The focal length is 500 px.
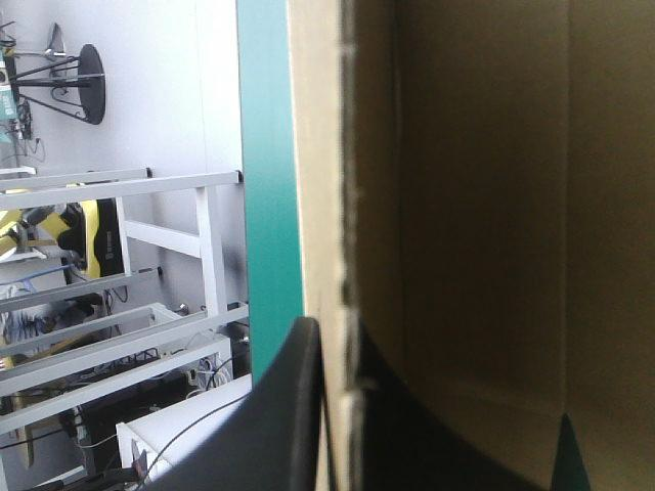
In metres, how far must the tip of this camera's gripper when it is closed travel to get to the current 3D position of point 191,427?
1.70

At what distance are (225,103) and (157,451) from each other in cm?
132.5

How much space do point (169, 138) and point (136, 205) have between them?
57.6 cm

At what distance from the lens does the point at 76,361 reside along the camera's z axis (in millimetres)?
1711

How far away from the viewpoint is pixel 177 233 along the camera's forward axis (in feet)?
7.48

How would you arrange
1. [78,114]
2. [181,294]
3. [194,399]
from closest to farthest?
[194,399], [181,294], [78,114]

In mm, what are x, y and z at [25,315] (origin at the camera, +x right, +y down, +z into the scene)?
(-1854, 595, 3184)

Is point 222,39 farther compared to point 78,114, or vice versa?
point 78,114

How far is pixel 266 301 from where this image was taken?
1.672ft

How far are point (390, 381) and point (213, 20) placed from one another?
7.373 feet

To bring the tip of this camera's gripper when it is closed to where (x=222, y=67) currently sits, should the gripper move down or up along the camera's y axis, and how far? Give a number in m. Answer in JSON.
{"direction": "up", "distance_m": 0.665}

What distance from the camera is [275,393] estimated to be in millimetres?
83

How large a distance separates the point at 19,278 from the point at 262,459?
3.94 metres

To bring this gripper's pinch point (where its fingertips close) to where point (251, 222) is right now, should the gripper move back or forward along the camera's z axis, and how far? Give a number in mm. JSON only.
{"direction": "forward", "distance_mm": 388}

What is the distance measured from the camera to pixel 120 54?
9.521ft

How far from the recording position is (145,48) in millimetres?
2644

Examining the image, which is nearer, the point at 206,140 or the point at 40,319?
the point at 206,140

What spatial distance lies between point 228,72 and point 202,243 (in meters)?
0.71

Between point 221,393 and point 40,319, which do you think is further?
point 40,319

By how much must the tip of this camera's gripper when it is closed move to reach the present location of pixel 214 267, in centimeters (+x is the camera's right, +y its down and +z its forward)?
(-44.0, 16.0, 191.9)

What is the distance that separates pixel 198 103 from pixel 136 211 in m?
0.96

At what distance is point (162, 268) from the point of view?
2.76m

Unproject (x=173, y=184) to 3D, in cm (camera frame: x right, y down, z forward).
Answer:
(-55.1, -13.1, 186.8)

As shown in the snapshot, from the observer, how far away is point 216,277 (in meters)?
2.05

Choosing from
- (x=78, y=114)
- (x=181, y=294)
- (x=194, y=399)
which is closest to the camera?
(x=194, y=399)

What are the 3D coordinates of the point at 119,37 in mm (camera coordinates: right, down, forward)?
(-1149, -1032, 2881)

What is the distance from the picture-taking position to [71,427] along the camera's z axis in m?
1.91
